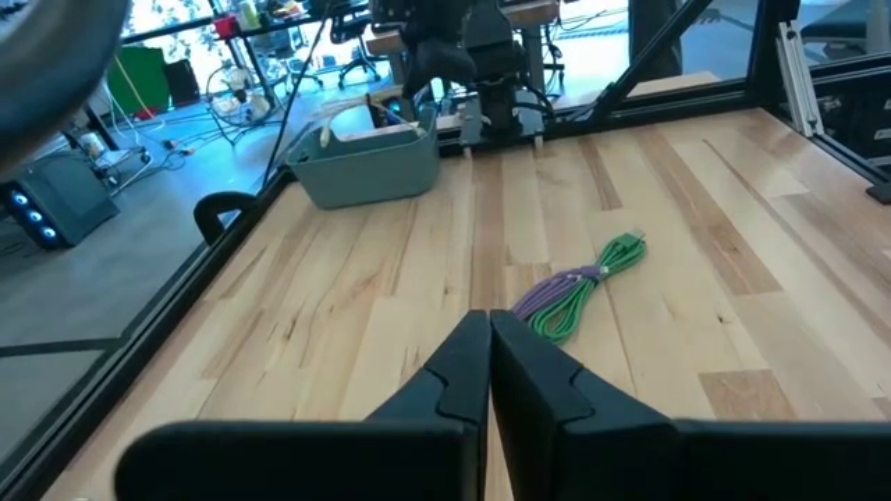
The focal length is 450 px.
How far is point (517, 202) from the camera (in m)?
0.566
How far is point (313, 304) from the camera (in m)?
0.483
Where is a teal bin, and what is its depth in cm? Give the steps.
Position in the image: (379, 167)
Edge pixels: (297, 175), (437, 147)
Span in pixels = √((437 - 297)² + (175 - 147)²) = 143 px
Real span ≈ 19.9 cm
Depth = focal length × real span / span in pixels = 450 × 19.9 / 143 = 62.6 cm
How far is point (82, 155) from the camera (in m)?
3.466
